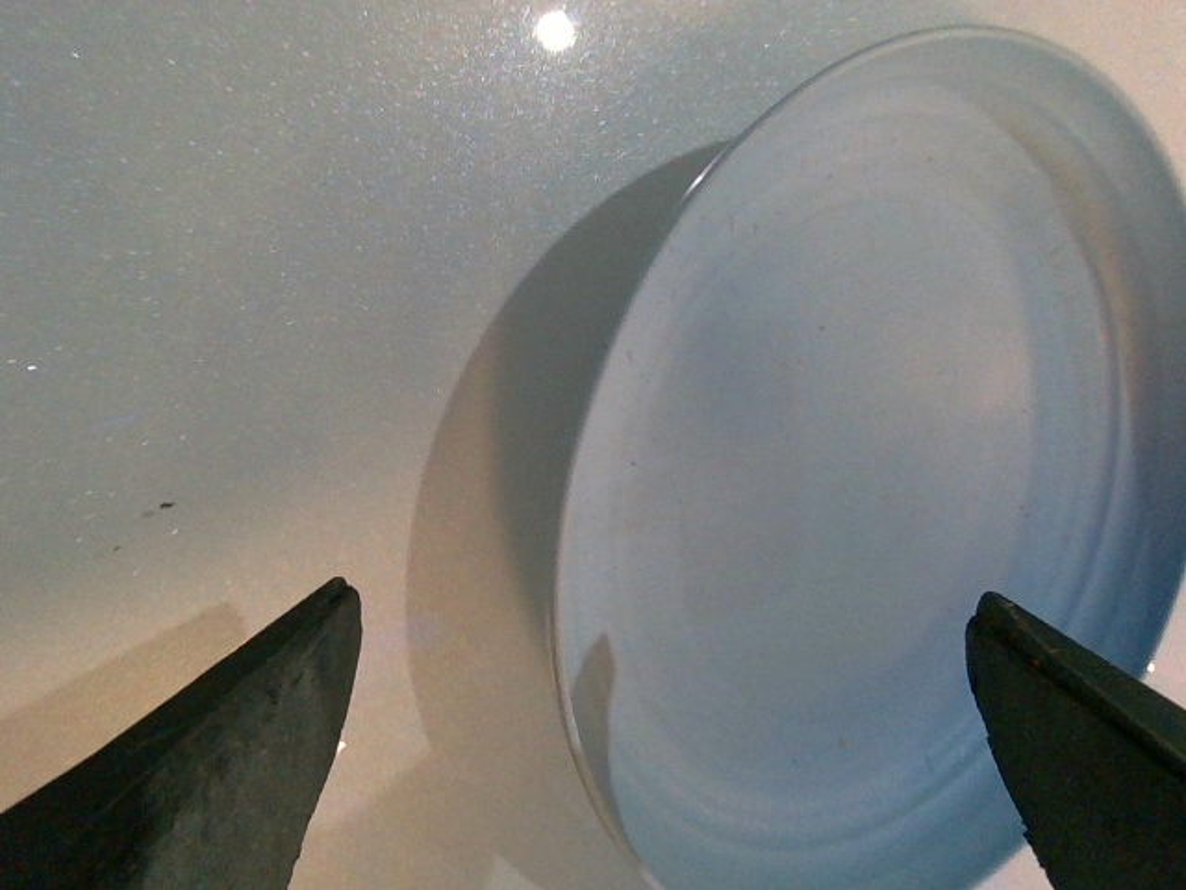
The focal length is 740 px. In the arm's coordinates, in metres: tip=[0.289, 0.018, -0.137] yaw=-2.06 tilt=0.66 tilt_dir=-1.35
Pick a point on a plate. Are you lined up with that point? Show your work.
Plate: pixel (892, 394)
Going straight down, the gripper lands at: (508, 538)
Offset right in the picture ~ 0.095 m
Offset up in the picture ~ 0.029 m
Picture right, in the arm's axes = (cos(yaw), sin(yaw)) = (cos(-2.06), sin(-2.06)) = (-0.470, -0.883)
Picture up, in the arm's axes = (-sin(yaw), cos(yaw)) = (0.883, -0.470)
Move = offset right * picture right + offset up * picture up = 0.095 * (-0.470, -0.883) + 0.029 * (0.883, -0.470) = (-0.019, -0.098) m
Target = tip + move = (0.289, 0.018) + (-0.019, -0.098) = (0.270, -0.080) m
Length of the move = sqrt((-0.019)**2 + (-0.098)**2) = 0.100 m
Lined up (within 0.02 m)? 0.100 >= 0.02, so no
